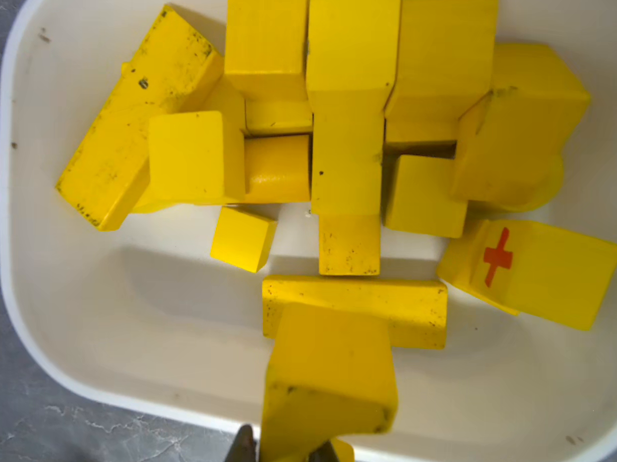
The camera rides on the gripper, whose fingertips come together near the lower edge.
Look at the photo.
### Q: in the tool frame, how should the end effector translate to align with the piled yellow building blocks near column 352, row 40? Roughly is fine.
I'd say 2 cm to the right and 10 cm up.

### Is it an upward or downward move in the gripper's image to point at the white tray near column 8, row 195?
In the picture, up.

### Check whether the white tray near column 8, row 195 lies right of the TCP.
nope

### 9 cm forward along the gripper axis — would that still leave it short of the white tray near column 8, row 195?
nope

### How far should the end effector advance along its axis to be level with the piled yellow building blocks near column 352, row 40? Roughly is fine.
I'd say 7 cm.

